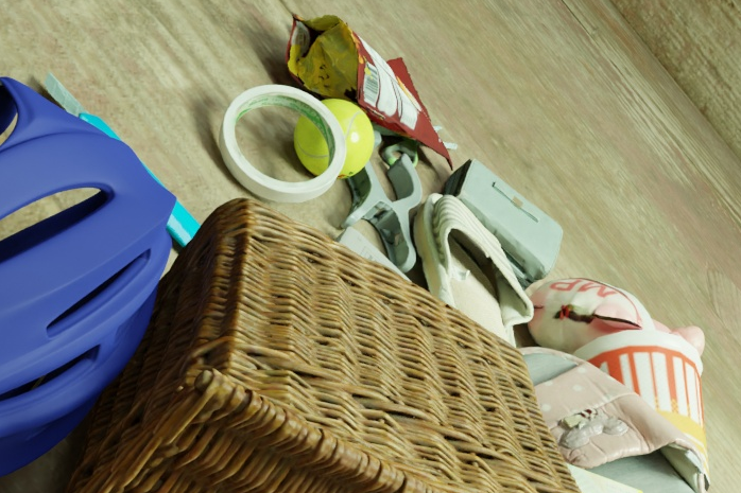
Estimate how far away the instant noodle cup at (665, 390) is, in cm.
84.0
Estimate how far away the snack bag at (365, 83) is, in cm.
91.7
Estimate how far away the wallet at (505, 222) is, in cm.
98.6
